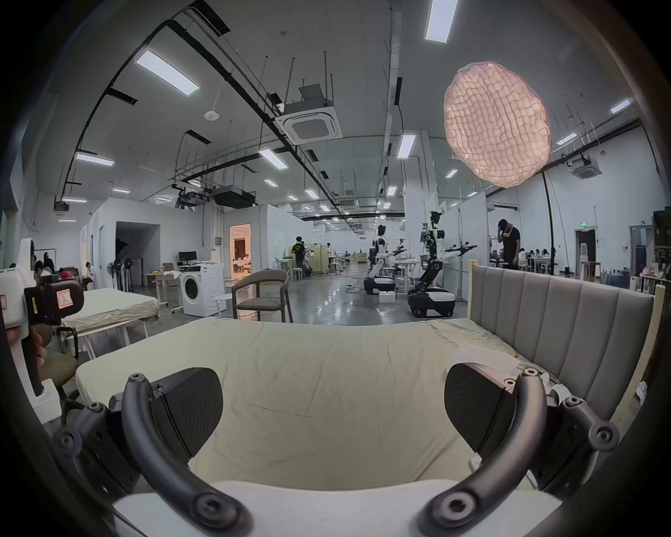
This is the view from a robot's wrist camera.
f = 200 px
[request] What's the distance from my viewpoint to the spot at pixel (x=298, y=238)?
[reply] 8085 mm.
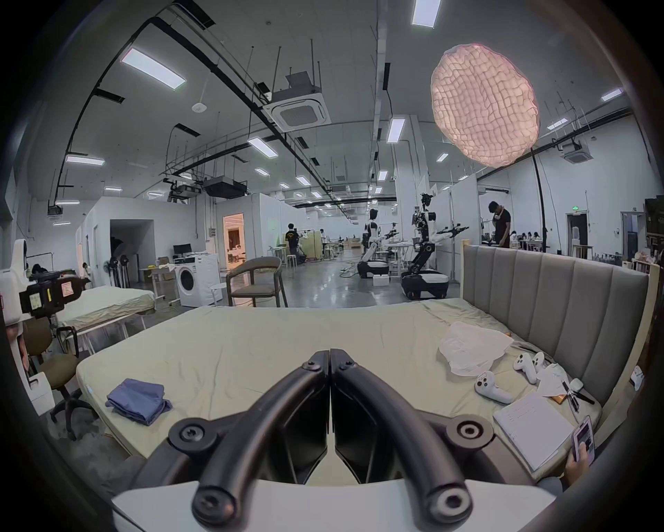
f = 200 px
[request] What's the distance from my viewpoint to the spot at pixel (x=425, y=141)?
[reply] 6056 mm.
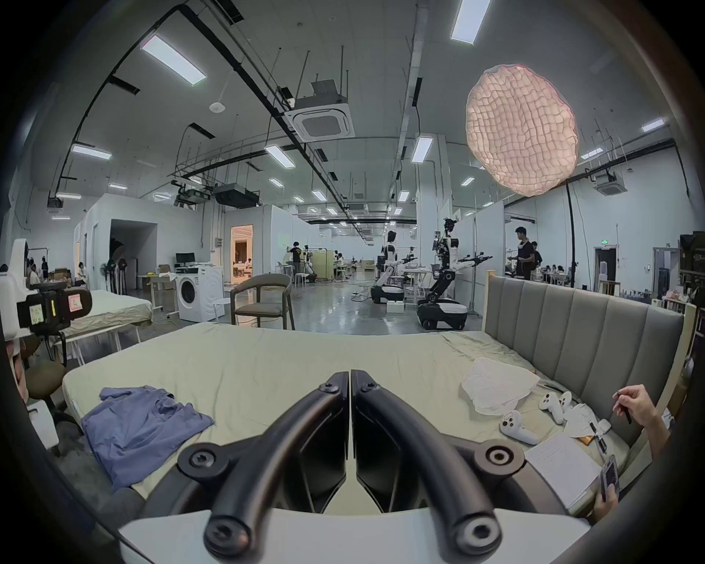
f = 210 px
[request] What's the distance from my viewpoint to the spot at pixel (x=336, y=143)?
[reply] 6406 mm.
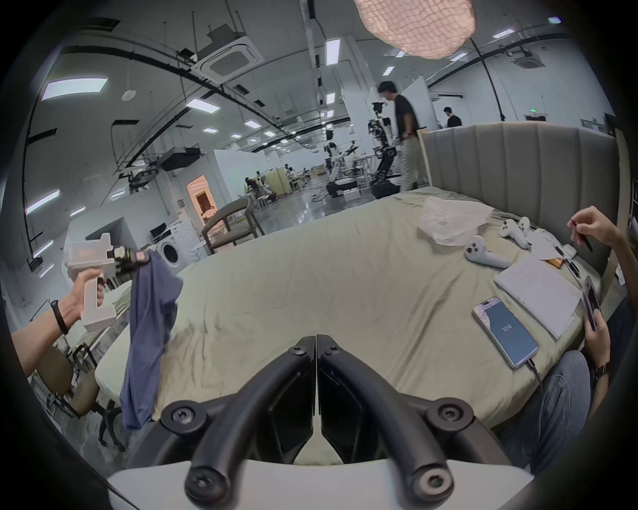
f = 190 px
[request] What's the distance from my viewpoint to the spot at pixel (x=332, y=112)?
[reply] 6387 mm.
